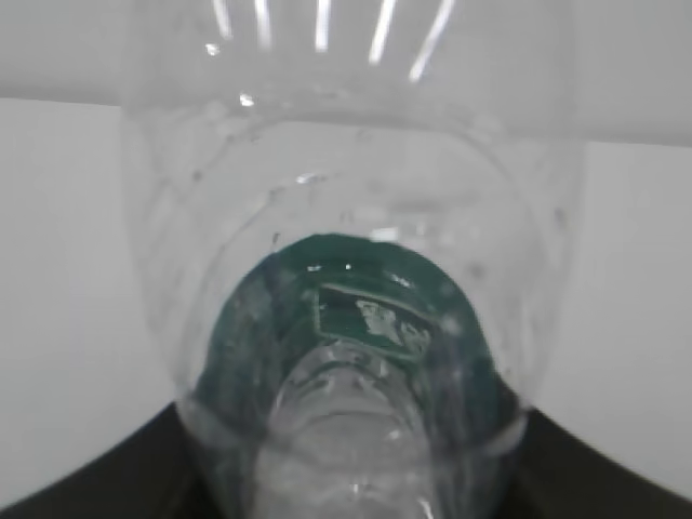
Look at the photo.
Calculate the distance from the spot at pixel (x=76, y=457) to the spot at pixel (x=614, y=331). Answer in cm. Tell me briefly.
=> Approximately 19.3cm.
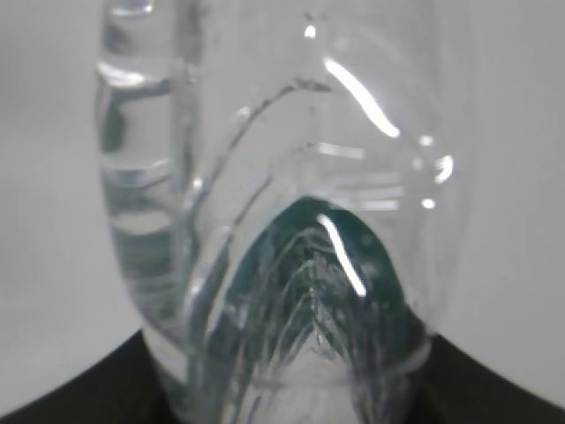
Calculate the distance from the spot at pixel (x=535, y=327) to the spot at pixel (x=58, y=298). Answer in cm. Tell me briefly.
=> Approximately 31.1cm.
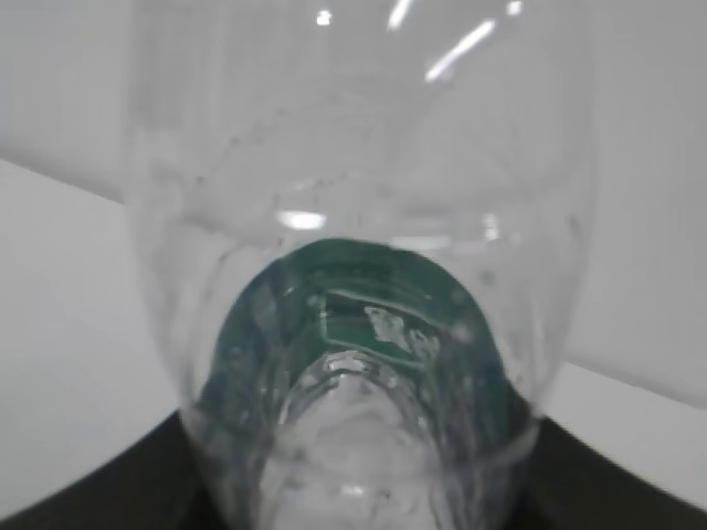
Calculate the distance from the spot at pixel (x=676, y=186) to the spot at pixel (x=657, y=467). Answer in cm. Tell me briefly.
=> Approximately 20.4cm.
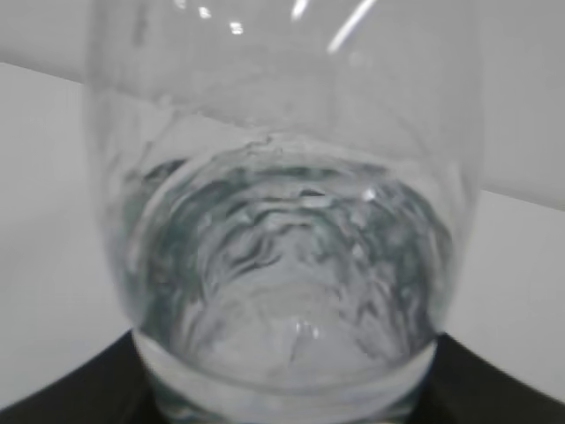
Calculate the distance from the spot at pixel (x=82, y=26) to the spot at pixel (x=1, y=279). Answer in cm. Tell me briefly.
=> Approximately 40.1cm.
